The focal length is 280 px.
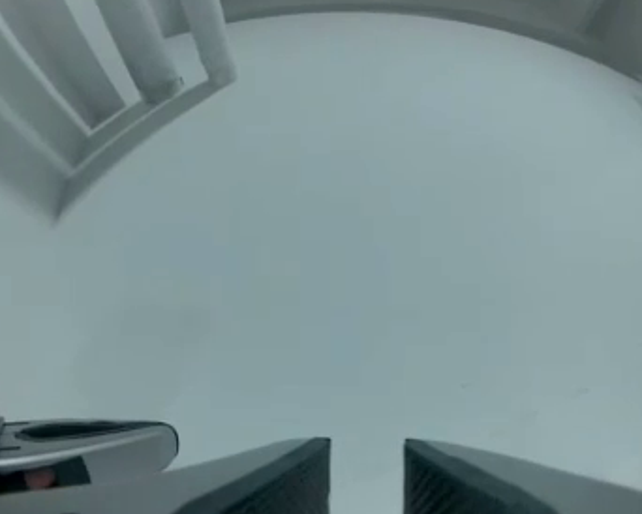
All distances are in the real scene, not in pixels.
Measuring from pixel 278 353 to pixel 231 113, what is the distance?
701 mm

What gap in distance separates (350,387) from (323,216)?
35.9 centimetres

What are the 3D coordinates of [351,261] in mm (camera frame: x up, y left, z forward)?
(-9, -62, 572)

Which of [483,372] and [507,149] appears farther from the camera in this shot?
[507,149]

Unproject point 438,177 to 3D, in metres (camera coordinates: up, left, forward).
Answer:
(0.201, -0.279, 0.650)

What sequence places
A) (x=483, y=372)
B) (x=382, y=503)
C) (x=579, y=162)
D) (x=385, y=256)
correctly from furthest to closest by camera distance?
(x=579, y=162), (x=385, y=256), (x=483, y=372), (x=382, y=503)

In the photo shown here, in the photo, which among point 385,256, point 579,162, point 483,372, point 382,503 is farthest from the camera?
point 579,162

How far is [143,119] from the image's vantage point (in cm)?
86.3

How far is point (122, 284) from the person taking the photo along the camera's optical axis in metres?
0.606

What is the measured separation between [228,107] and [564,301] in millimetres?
1040

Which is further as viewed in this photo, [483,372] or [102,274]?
[102,274]

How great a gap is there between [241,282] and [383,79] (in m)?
0.756

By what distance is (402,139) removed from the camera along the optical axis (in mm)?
711

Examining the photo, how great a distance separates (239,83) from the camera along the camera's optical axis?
34.74 inches

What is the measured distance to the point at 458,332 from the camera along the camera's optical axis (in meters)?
0.489

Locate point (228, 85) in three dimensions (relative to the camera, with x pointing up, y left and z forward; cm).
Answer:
(57.0, 31.4, 88.5)

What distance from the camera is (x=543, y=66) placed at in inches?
35.73

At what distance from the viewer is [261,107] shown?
80.8 centimetres

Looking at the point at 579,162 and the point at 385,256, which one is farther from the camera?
the point at 579,162

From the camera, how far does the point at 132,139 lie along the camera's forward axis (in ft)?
2.702

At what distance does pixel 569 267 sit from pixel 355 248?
20.39 inches

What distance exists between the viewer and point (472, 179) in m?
0.643

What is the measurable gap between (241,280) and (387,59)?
2.928 feet
